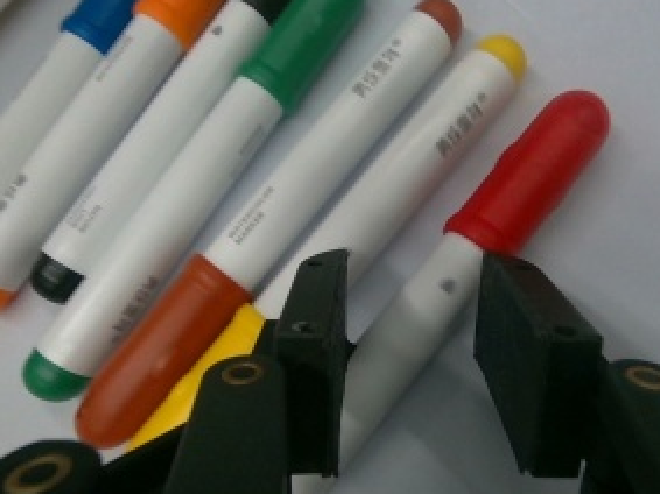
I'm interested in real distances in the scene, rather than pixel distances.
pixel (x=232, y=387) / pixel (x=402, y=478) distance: 6.3cm
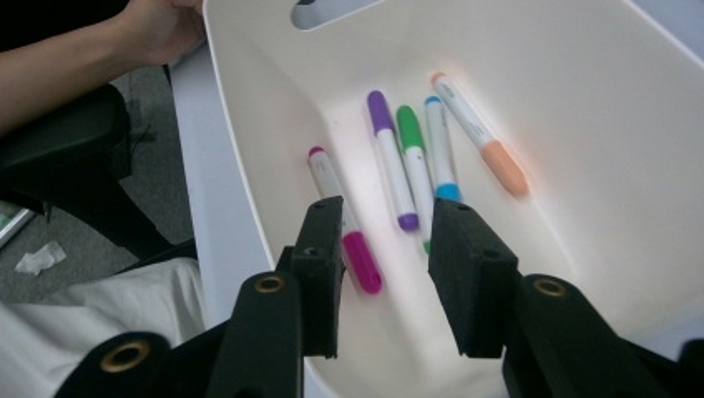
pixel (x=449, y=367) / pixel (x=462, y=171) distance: 14.4cm
